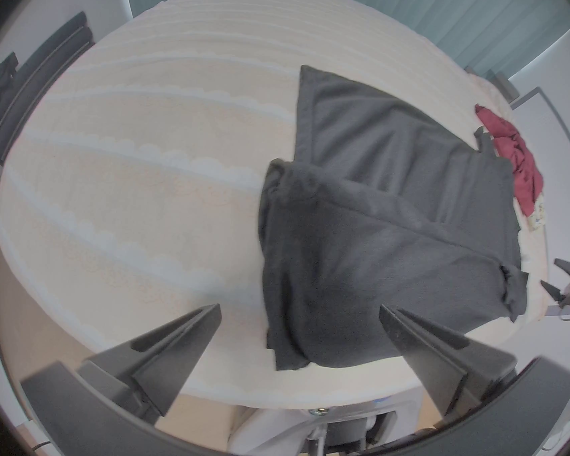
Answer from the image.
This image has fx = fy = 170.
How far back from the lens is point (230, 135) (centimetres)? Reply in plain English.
From where the picture was taken, point (230, 135) is about 13.1 cm away.
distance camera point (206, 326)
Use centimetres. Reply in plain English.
The range from the camera to point (206, 326) is 8.0 cm.
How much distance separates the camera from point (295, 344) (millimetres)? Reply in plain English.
The estimated depth of point (295, 344) from the camera is 106 mm.
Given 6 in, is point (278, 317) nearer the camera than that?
yes
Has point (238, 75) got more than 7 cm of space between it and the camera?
yes
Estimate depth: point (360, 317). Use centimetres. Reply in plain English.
From where the picture was taken, point (360, 317) is about 11.2 cm away.
